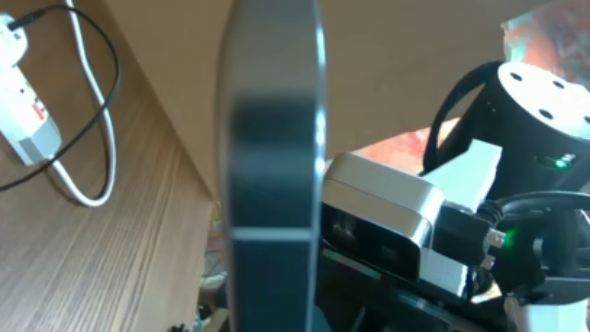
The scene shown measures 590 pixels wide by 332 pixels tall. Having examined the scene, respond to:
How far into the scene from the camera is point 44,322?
1.420 feet

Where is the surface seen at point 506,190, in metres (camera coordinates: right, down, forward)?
(0.099, 0.011, 0.224)

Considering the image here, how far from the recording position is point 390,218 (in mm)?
151

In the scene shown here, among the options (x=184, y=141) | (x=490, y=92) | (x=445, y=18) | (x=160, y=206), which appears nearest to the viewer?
(x=490, y=92)

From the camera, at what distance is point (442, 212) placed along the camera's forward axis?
0.153 meters

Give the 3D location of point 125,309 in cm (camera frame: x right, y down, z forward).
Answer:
(-20.7, 17.5, 56.5)

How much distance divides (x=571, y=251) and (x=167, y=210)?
0.629 m

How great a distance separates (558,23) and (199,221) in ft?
7.025

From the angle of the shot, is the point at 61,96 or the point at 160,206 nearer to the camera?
the point at 61,96

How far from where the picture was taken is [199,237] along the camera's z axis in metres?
0.868

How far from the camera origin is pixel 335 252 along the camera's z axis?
8.02 inches

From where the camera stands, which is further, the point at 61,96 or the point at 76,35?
the point at 76,35

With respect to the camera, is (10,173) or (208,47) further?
(208,47)

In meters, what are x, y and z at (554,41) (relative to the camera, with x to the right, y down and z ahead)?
(1.260, -0.607, 2.312)

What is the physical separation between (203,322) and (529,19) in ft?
7.126

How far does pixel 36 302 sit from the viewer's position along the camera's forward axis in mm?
433

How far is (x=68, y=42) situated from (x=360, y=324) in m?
0.606

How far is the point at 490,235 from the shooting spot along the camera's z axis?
0.152m

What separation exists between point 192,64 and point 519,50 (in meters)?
1.981

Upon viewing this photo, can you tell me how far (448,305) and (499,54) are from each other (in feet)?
2.667

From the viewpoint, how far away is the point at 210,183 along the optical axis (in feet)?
3.252

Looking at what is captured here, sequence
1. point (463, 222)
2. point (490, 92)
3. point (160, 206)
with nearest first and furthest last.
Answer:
point (463, 222)
point (490, 92)
point (160, 206)

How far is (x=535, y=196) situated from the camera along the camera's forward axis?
0.217 m
